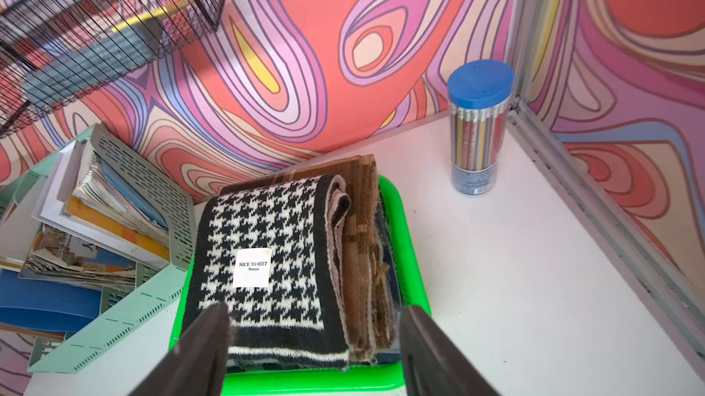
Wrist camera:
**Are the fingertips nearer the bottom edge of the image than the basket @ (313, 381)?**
No.

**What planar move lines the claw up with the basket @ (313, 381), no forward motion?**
10 mm left and 245 mm down to line up with the basket.

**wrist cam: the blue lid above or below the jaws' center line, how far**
Just 35 mm up.

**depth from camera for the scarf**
Around 308 mm.

